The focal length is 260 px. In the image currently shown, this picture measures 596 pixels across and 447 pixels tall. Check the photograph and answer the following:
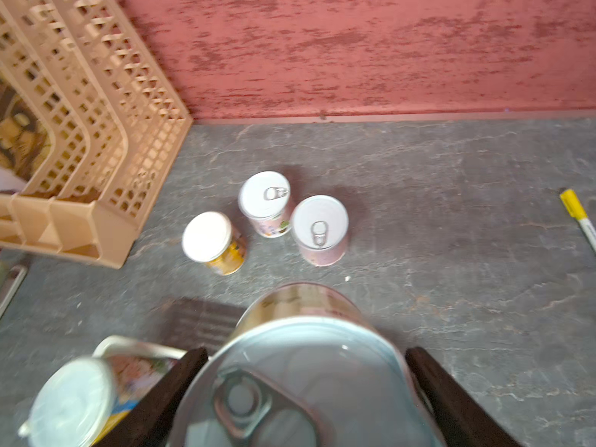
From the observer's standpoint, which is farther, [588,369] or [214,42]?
[214,42]

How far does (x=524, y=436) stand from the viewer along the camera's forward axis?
0.26 meters

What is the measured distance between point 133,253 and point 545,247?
61.6 centimetres

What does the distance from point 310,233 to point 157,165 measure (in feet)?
1.11

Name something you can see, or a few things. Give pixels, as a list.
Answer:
- silver-topped can [298,394]

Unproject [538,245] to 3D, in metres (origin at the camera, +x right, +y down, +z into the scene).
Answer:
(0.317, 0.026, 0.330)

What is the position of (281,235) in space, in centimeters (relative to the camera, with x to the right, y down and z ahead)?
(-2.6, 1.7, 40.6)

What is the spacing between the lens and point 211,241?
340mm

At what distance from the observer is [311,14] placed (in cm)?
37.4

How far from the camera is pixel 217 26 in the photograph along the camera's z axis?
1.351 feet

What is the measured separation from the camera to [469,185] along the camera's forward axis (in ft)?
1.26

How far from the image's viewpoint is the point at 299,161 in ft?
1.53

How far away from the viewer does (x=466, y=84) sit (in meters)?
0.42

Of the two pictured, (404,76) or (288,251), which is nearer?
(288,251)

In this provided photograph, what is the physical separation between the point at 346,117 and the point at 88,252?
51.0cm

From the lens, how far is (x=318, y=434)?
0.07 meters

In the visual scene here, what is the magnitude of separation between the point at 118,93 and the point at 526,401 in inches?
25.67
